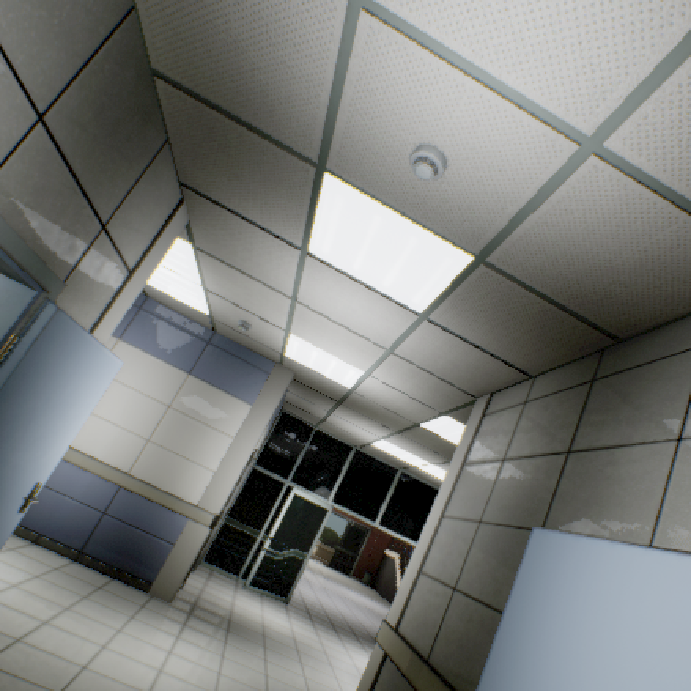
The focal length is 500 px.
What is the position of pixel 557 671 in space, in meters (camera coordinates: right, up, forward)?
(0.81, -1.24, 1.77)

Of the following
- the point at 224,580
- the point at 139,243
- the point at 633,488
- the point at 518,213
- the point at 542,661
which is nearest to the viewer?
the point at 542,661

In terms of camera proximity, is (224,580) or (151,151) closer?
(151,151)

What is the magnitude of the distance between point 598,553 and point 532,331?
1.64 metres

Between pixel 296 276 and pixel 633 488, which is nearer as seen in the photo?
pixel 633 488

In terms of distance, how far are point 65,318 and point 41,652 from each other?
8.22 ft

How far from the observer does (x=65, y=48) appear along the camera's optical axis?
2.21m

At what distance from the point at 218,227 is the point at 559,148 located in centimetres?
281

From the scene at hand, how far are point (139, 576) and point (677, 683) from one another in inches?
245

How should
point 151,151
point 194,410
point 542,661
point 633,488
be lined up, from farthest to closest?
point 194,410 > point 151,151 > point 633,488 > point 542,661

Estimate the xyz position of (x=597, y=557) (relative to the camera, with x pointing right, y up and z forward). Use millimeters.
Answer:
(1013, -853, 1887)

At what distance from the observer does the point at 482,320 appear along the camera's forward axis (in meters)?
3.42

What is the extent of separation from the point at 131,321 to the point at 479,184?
582 centimetres

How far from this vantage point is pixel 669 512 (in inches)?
74.6

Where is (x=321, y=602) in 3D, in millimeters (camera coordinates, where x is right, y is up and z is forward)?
(-516, -6015, 11414)

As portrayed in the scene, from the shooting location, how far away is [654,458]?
214cm

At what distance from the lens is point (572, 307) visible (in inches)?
111

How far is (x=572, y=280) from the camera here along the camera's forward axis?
2.61 metres

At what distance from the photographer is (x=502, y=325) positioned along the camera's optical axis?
11.0 ft

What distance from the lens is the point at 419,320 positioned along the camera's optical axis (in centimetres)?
390

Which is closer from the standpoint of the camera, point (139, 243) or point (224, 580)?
point (139, 243)

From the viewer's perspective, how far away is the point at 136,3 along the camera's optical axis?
2.46 m

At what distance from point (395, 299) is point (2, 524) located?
2.99 metres
